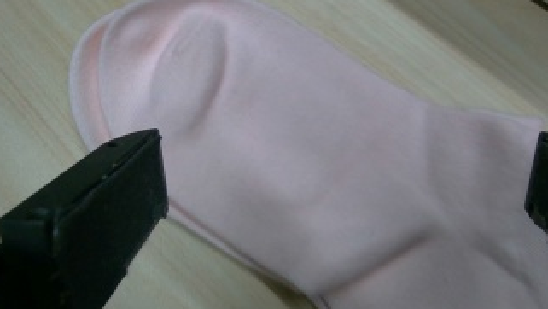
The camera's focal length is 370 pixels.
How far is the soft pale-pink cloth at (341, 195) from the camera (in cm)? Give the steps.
Real size ≈ 8.2 cm
Endpoints: (301, 290), (388, 84)
Size in pixels = √((388 − 301)² + (290 − 84)²) = 224 px
Depth = focal length × real size ÷ size in pixels = 370 × 8.2 ÷ 224 = 13.5 cm
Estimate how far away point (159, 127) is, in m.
0.14
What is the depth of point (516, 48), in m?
0.15
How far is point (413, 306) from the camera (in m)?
0.12
